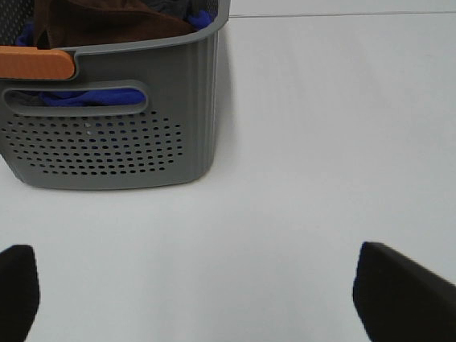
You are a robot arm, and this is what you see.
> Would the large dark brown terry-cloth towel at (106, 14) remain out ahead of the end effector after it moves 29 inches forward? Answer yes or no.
no
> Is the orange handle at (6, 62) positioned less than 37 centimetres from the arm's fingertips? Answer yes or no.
yes
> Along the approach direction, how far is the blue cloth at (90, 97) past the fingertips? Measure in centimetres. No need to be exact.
roughly 29 centimetres
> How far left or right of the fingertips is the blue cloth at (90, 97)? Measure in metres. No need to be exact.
left 0.10 metres
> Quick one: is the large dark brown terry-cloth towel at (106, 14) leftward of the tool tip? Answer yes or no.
yes
